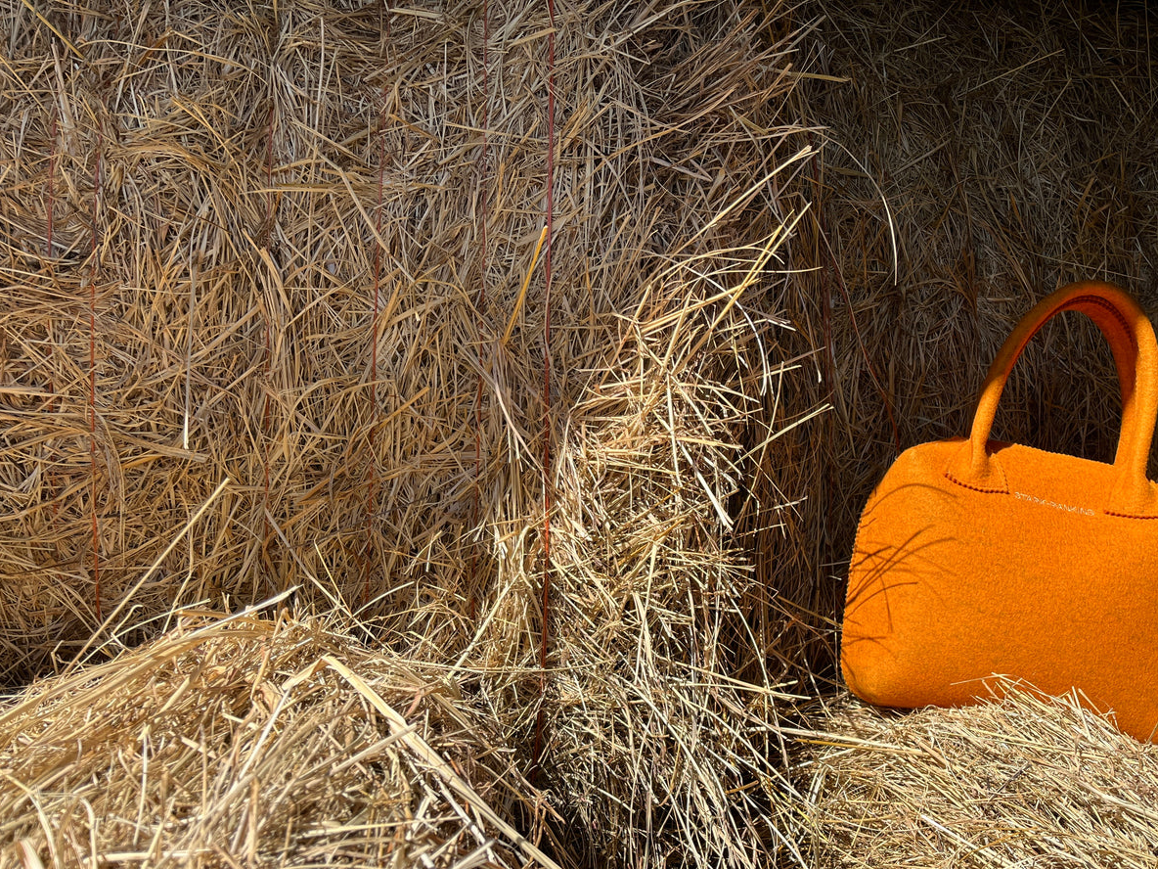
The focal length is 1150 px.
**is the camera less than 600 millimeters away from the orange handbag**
no

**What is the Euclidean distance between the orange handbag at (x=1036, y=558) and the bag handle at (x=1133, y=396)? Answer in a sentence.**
Taking depth into account, the orange handbag at (x=1036, y=558) and the bag handle at (x=1133, y=396) are 158 millimeters apart.

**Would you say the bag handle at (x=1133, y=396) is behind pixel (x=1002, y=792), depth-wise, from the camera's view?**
yes

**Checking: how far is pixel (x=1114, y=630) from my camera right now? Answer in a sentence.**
The camera depth at pixel (x=1114, y=630) is 890 millimeters.

